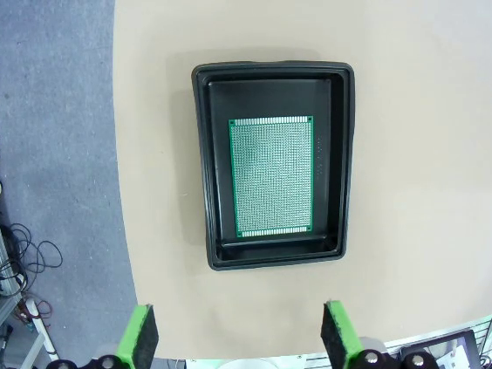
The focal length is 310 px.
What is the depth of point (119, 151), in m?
0.29
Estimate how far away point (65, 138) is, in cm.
109.0
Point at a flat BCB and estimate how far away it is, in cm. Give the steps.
Position in the image: (272, 178)
Edges: (233, 178), (313, 173)
Span in pixels = sqrt((313 - 233)**2 + (178 - 173)**2) = 80 px
Actual span ~ 7.8 cm
Distance = focal length * actual span / span in pixels = 310 * 7.8 / 80 = 30.2 cm
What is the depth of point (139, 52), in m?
0.25
